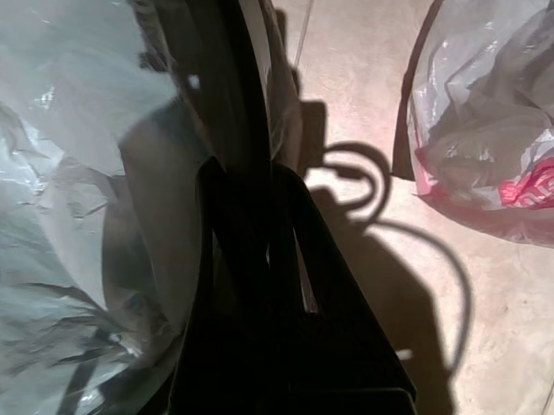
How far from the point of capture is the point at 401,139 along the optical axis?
1.346ft

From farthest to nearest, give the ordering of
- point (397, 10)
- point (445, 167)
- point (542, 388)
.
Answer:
point (542, 388), point (397, 10), point (445, 167)

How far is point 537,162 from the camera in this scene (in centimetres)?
24.4

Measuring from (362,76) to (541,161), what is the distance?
0.189 metres

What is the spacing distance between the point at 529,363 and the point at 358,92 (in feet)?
0.987

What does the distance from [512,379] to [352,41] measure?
347 millimetres

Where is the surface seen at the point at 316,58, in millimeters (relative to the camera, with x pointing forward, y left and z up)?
(393, -33, 130)

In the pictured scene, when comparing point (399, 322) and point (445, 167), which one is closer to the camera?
point (445, 167)

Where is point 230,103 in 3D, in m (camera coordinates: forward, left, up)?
(0.094, 0.010, 0.022)

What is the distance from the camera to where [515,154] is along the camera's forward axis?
0.848ft

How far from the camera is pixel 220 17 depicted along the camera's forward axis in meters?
0.089

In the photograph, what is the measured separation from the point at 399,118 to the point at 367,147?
0.122ft

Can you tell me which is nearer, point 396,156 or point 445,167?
point 445,167

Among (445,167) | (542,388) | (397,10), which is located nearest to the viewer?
(445,167)

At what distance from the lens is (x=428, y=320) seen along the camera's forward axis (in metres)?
0.442

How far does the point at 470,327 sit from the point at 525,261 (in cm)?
7.7

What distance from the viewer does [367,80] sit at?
1.310ft

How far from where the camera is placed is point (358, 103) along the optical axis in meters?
0.402

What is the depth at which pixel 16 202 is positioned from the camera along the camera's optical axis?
0.202 m

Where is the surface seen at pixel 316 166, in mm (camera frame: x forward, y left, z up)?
(412, -34, 38)

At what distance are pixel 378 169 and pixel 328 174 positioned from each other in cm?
4.4

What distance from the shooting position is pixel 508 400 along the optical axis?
0.459 metres
